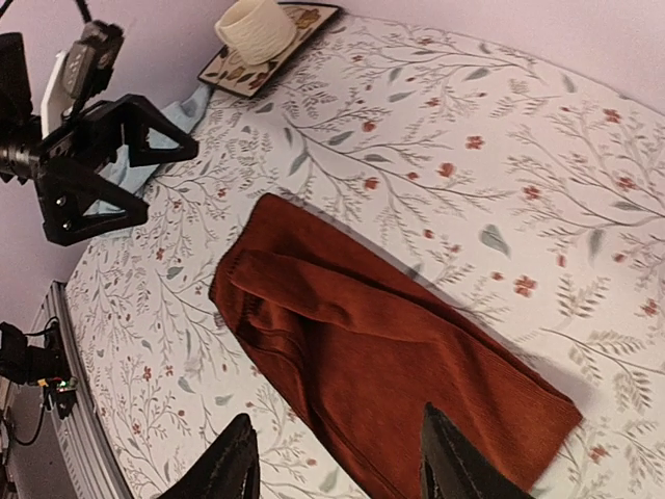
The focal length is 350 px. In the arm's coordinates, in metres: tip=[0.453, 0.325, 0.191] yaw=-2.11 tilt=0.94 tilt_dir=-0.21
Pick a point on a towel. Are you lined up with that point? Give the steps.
Towel: at (358, 347)
Where the gripper would land, going straight down: (435, 404)
Offset right in the picture ~ -0.056 m
Offset up in the picture ~ 0.050 m
Picture right, in the arm's axes = (cos(yaw), sin(yaw)) = (cos(-2.11), sin(-2.11)) = (-0.513, -0.858)
Picture up, in the arm's axes = (-sin(yaw), cos(yaw)) = (0.858, -0.513)
Move = offset right * picture right + offset up * picture up = -0.056 * (-0.513, -0.858) + 0.050 * (0.858, -0.513) = (0.072, 0.022) m
Goal = tip + move = (0.453, 0.325) + (0.072, 0.022) = (0.525, 0.347) m
Distance to move = sqrt(0.072**2 + 0.022**2) = 0.075 m
Lined up (within 0.02 m)? 0.075 >= 0.02, so no
